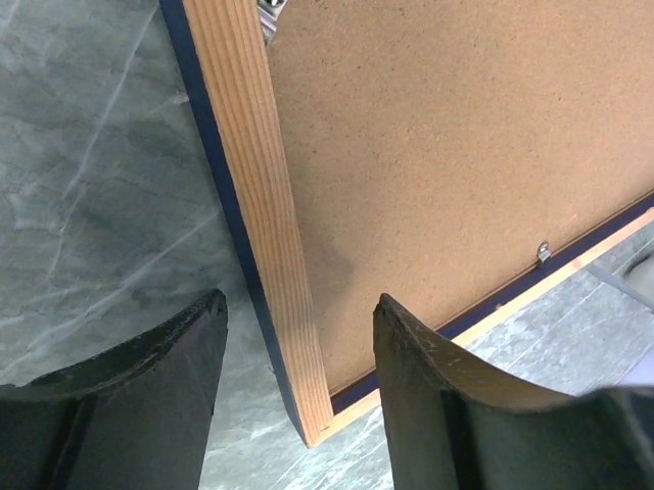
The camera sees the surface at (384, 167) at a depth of 14.8 cm.
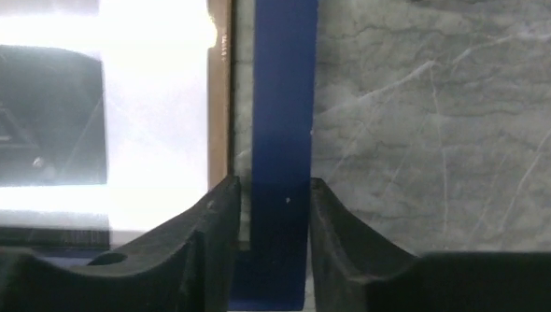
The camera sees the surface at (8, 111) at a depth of 15.4 cm.
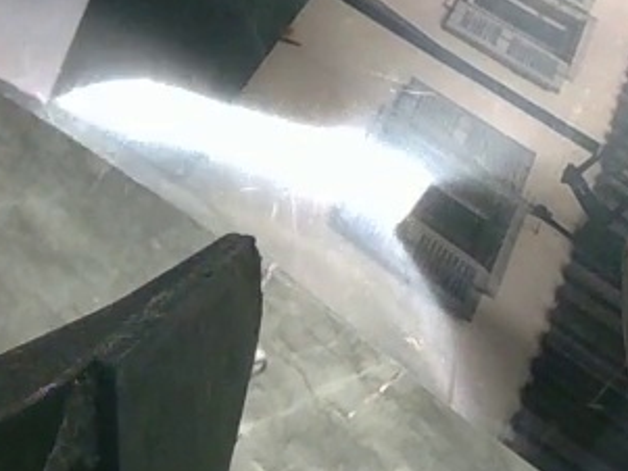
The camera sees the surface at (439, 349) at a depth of 17.5 cm.
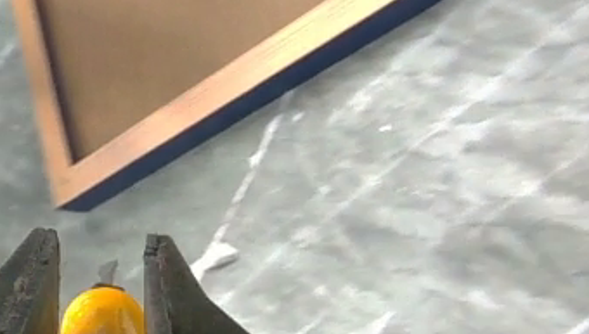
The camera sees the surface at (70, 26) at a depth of 36.4 cm.
